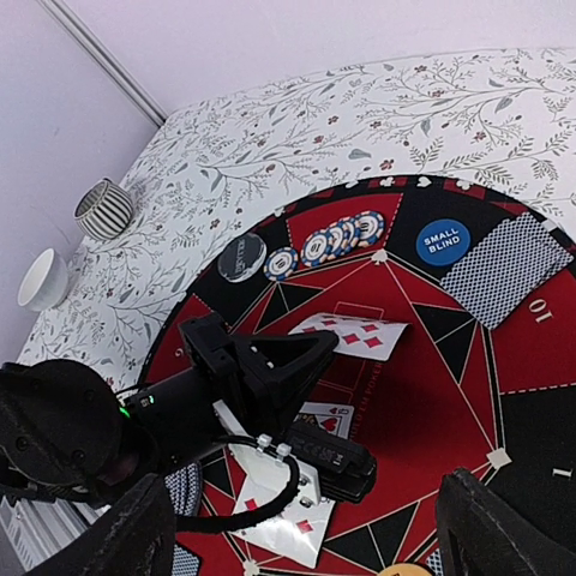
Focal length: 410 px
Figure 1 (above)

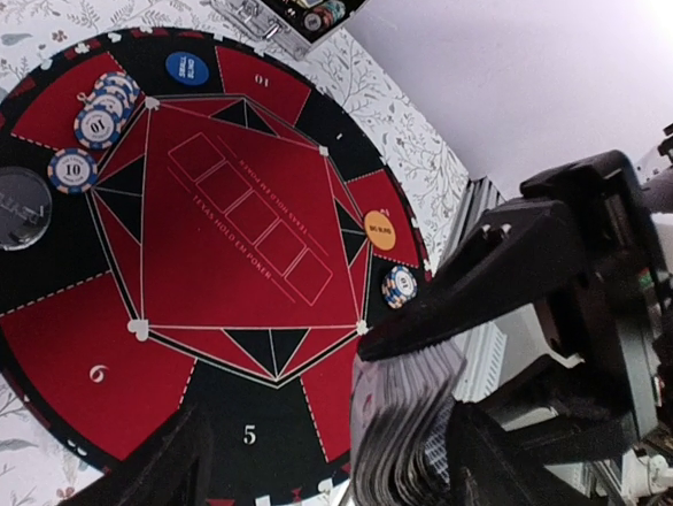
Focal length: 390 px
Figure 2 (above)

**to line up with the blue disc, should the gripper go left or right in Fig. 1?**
Right

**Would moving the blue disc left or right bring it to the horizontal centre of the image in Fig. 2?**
Right

